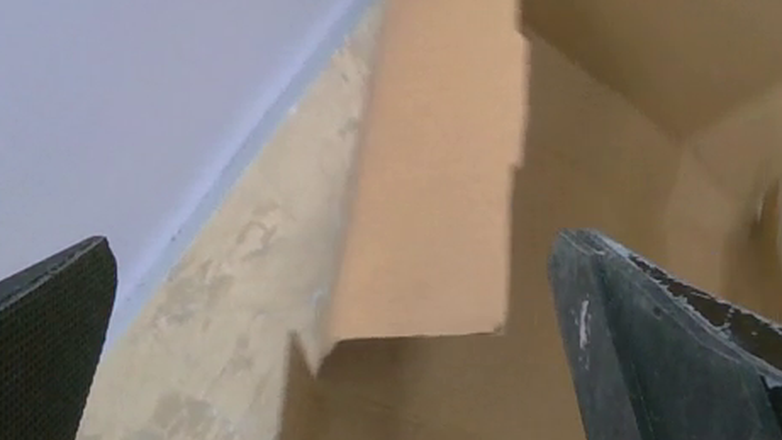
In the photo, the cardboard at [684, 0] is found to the right of the gripper.
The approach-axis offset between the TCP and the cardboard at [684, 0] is 0.253 metres.
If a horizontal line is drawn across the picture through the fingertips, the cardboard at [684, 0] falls above it.
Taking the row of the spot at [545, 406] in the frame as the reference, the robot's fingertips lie above it.
